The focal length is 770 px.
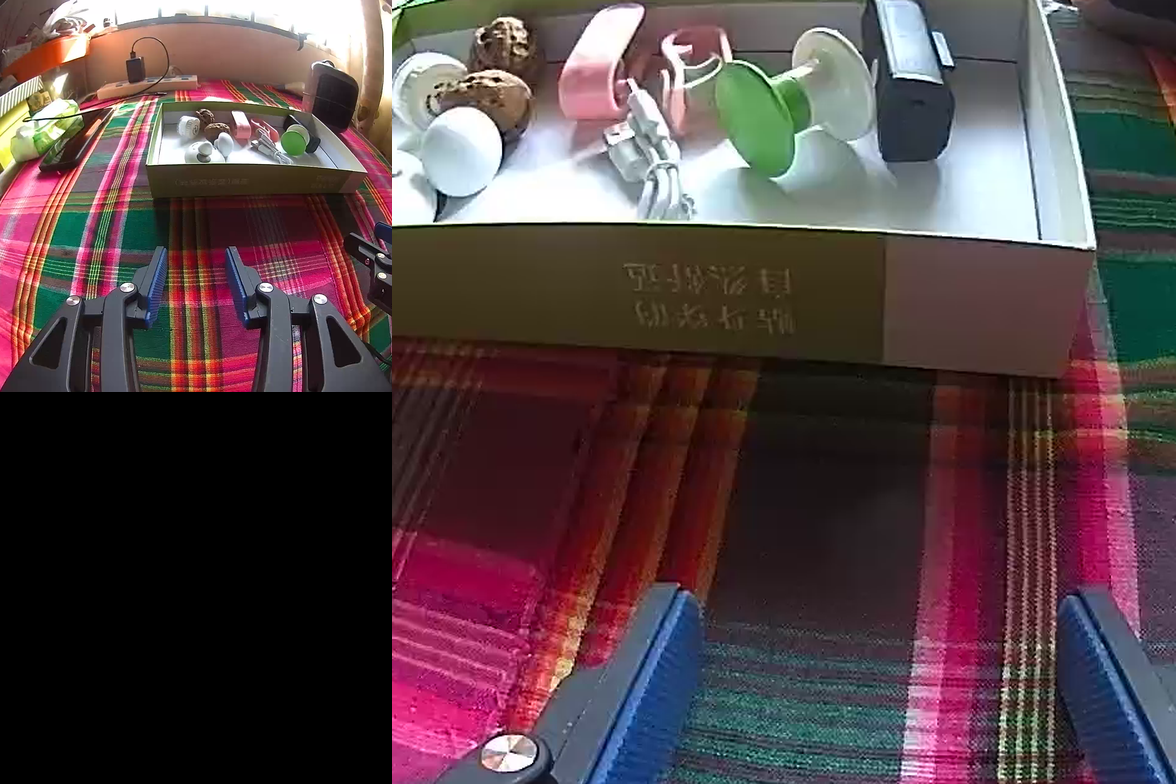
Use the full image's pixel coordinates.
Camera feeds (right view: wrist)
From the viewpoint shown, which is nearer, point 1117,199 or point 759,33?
point 1117,199

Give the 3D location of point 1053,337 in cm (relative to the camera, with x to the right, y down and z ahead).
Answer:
(5.2, -1.1, 14.3)

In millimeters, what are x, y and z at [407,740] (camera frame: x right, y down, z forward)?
(-69, 61, 116)

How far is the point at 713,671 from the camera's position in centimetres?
12.2

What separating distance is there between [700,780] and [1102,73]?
24.7 centimetres

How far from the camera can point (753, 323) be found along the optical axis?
153 mm

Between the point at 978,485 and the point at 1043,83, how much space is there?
112 mm

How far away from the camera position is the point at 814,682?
119 mm

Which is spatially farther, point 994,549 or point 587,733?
point 994,549

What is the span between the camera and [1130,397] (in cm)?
14.8

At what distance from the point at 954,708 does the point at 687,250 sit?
0.092 metres

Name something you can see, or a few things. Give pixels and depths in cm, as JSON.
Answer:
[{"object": "white ball", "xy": [465, 148], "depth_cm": 20.3}]

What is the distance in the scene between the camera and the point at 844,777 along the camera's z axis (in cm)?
10.8

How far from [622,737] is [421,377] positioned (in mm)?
120

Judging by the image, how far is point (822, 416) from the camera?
0.153 metres

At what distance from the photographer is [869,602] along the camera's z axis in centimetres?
12.7

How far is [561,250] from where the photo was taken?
14.5 cm

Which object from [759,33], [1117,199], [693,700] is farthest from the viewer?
[759,33]
